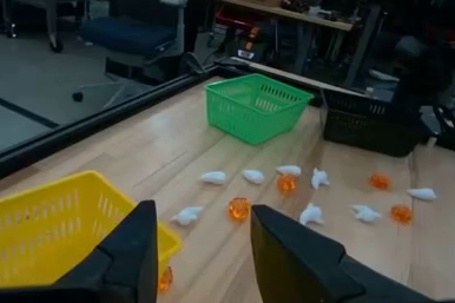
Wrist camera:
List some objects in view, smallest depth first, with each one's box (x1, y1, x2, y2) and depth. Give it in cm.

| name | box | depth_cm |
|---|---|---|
| small white plastic figurine | [171, 206, 204, 226] | 36.9 |
| small white plastic figurine | [299, 203, 324, 225] | 40.6 |
| small white plastic figurine | [200, 171, 226, 185] | 43.5 |
| orange faceted ball | [390, 205, 414, 225] | 43.7 |
| small white plastic figurine | [243, 170, 264, 185] | 45.4 |
| orange faceted ball | [277, 174, 297, 195] | 45.4 |
| small white plastic figurine | [311, 169, 330, 190] | 47.5 |
| orange faceted ball | [369, 173, 391, 190] | 49.8 |
| green plastic basket | [206, 74, 314, 145] | 50.9 |

